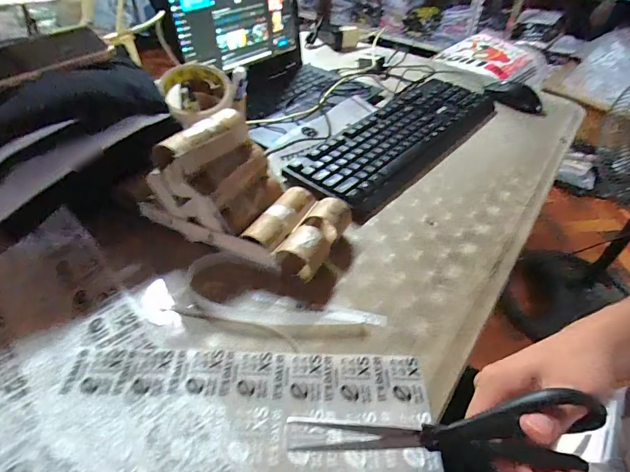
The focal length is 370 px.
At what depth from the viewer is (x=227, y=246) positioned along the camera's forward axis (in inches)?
15.23

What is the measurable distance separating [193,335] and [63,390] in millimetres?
101

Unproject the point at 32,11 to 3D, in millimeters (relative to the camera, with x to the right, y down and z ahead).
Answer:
(-1609, -1280, 2093)

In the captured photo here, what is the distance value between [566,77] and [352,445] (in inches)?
111.46

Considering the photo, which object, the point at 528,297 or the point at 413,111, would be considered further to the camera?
the point at 528,297

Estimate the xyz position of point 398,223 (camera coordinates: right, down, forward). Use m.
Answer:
(0.106, -0.015, 0.462)

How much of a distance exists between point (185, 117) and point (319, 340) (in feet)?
0.999

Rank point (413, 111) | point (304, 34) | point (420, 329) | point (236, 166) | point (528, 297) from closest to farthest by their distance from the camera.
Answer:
point (420, 329) → point (236, 166) → point (413, 111) → point (304, 34) → point (528, 297)

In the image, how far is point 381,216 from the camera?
1.543 feet

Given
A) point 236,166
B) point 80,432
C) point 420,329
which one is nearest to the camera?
point 80,432

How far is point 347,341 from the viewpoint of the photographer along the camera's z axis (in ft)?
1.082

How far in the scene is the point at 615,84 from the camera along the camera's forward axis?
2.088 metres

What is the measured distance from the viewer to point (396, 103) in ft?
2.173

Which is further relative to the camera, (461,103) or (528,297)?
(528,297)

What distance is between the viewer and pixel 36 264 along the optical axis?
357 millimetres

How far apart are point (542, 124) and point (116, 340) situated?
768mm

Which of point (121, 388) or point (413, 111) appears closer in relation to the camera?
point (121, 388)

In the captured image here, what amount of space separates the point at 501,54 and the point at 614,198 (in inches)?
50.60

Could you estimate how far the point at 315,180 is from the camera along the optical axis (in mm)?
489

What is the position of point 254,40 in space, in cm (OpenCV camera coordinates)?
(-12.0, -39.1, 73.2)

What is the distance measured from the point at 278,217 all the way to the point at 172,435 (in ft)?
0.713

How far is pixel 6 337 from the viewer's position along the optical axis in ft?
1.040

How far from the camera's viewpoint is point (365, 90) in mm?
743
